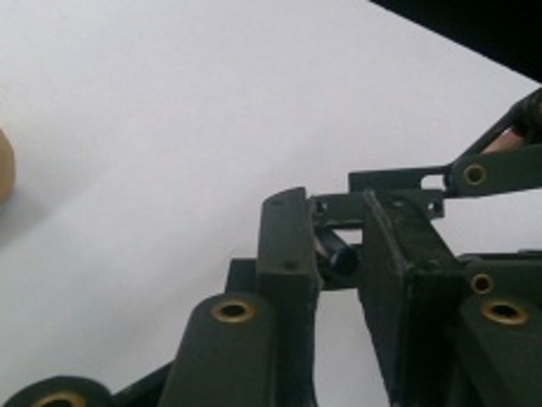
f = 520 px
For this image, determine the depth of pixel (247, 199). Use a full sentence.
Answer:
Relative to the camera, pixel (247, 199) sits at a depth of 286 mm.
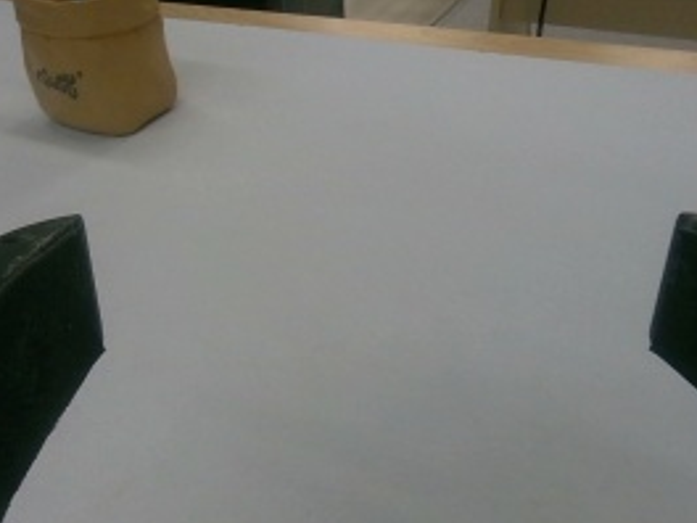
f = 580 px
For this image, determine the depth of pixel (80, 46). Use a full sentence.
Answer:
Relative to the camera, pixel (80, 46) sits at a depth of 294 mm.
